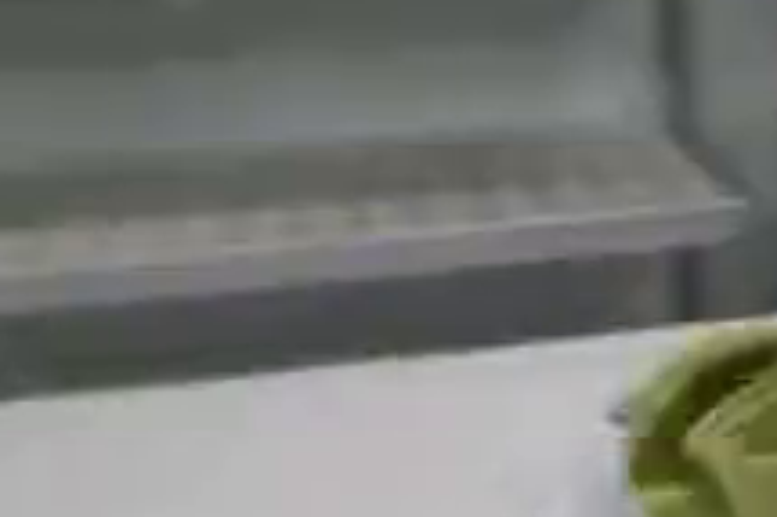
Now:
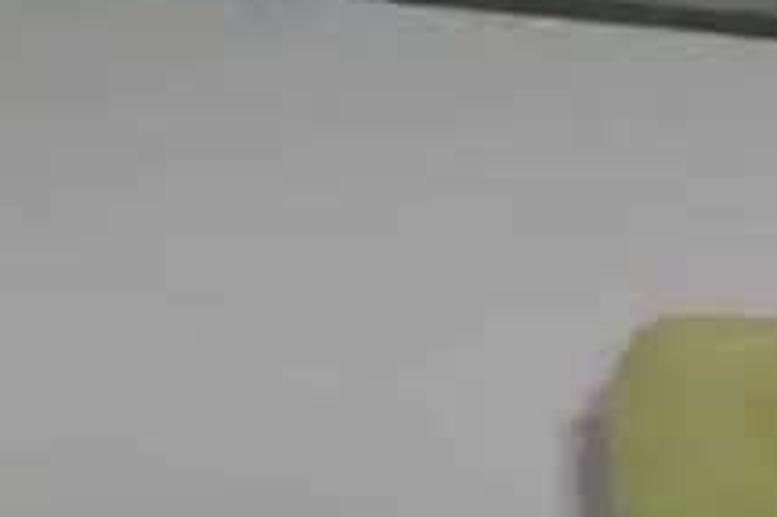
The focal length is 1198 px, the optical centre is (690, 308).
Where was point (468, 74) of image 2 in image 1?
[238, 454]
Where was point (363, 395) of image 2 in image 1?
out of view
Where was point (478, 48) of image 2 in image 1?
[248, 419]
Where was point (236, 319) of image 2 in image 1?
out of view
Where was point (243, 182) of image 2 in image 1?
out of view
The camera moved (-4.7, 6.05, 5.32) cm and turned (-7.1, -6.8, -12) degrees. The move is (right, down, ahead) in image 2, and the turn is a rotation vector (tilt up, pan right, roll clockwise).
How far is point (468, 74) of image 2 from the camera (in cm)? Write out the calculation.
Match in image 1: (238, 454)
Lens distortion: small
Without the rotation = (238, 454) rotated by (7.1, 6.8, 12) degrees = (390, 224)
Disparity in y = 224 - 74 = 150 px
Pixels from centre = 224 - 308 = -84 px
Depth = (focal length * move down - pixels from centre * move ahead) / disparity = (1198 * 6.05 - (-84) * 5.32) / 150 = (7247.9 - (-446.88)) / 150 = 7694.78 / 150 = 51.3 cm
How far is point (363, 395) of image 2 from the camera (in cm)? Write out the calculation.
Match in image 1: out of view, so can't triangulate
Depth: about 28.8 cm
